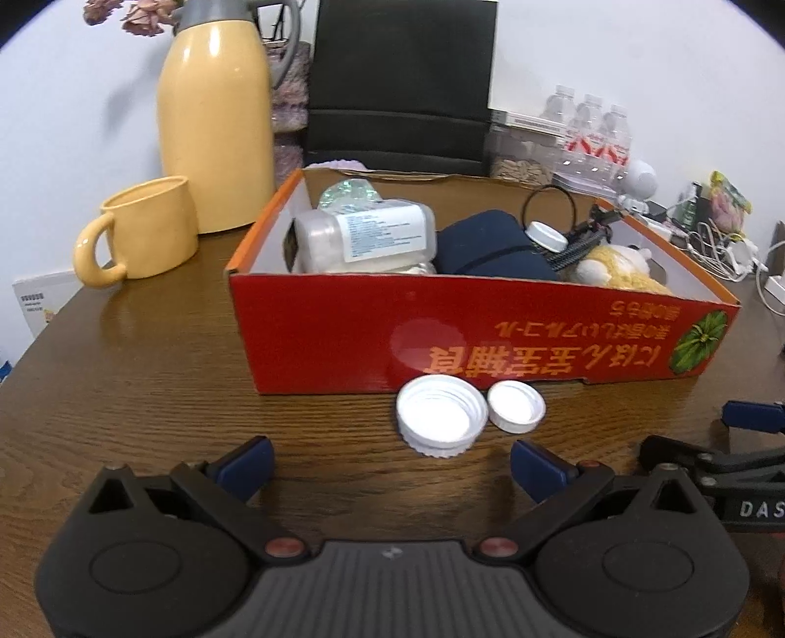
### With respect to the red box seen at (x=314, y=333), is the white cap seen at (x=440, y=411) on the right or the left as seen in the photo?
right

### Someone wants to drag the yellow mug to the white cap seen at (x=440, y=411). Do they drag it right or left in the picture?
right

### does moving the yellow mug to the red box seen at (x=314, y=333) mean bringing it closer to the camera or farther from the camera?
closer

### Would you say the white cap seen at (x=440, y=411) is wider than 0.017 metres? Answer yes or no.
yes

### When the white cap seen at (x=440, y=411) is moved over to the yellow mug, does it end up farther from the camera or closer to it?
farther

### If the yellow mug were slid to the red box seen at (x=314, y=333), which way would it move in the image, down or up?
down

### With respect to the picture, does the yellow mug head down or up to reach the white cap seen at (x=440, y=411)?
down

